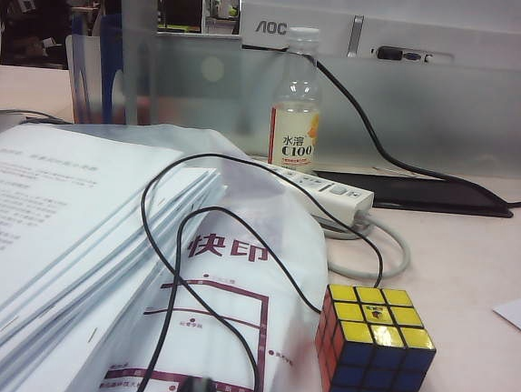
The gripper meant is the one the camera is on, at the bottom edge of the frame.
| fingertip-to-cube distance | 18 cm |
